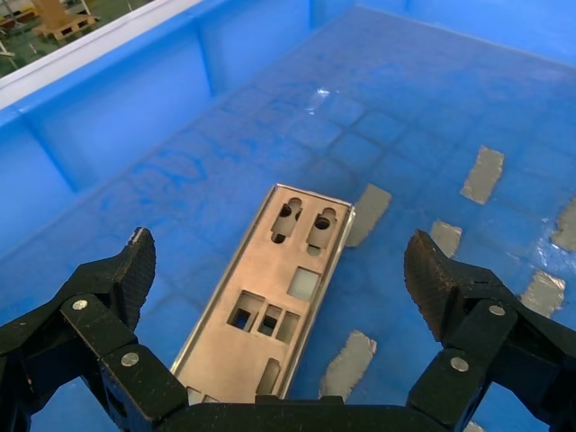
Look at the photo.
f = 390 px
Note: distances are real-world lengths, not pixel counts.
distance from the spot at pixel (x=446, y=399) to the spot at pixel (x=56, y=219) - 250 mm
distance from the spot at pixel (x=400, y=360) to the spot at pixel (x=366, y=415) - 119 mm
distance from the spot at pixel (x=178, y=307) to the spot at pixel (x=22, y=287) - 97 mm
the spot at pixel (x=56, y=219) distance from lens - 245 mm
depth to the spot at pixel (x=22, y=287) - 215 mm
